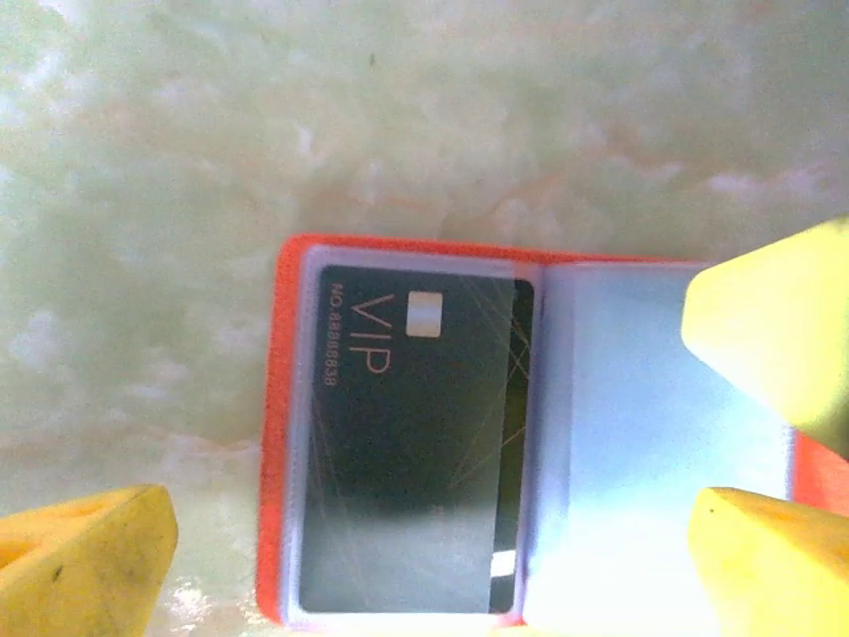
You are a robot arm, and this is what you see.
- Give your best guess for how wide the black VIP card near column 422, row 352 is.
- 5.4 centimetres.
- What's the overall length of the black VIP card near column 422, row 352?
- 8.7 centimetres.
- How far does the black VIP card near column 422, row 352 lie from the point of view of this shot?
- 13.1 centimetres.
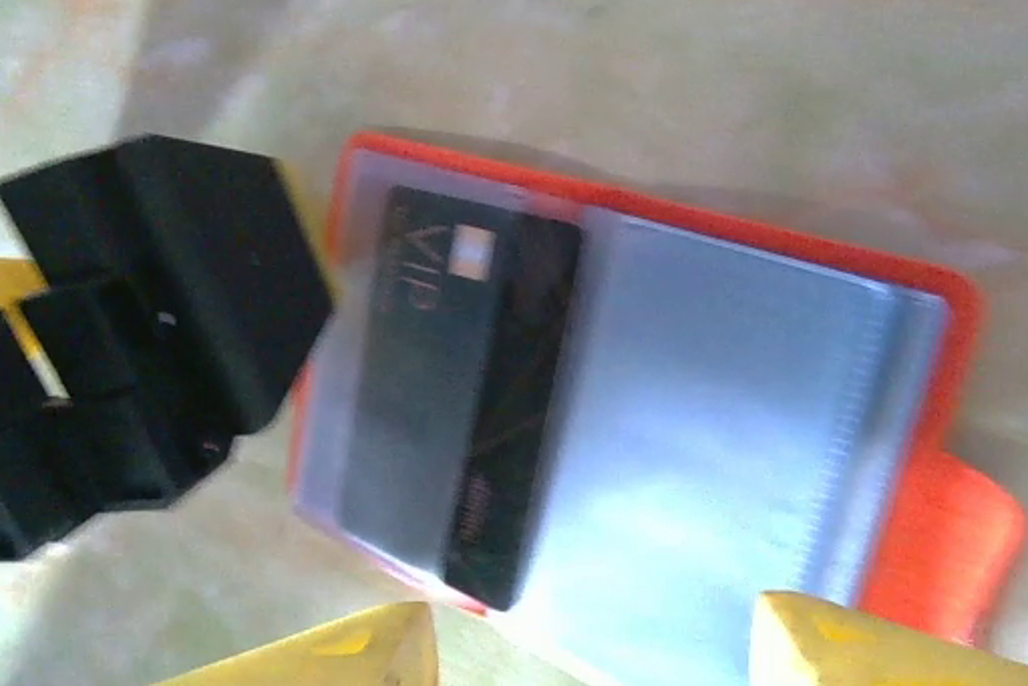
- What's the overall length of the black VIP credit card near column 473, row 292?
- 8.8 centimetres.
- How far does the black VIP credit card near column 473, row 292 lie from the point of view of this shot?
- 17.5 centimetres.
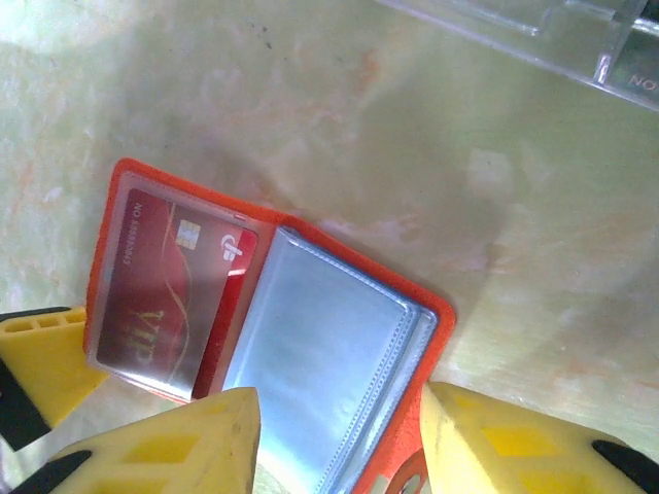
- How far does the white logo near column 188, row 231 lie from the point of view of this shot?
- 15.9 centimetres.
